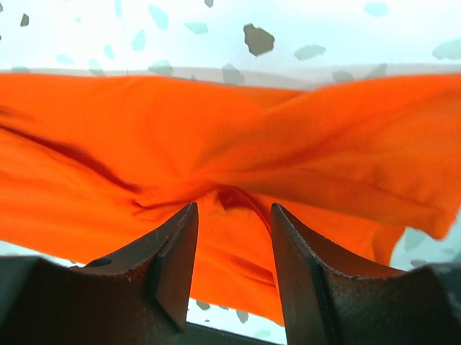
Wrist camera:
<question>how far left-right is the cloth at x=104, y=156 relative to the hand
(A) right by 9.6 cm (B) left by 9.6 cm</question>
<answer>(B)</answer>
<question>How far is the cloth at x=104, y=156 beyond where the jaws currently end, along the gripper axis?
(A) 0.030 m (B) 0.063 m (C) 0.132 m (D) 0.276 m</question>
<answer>(B)</answer>
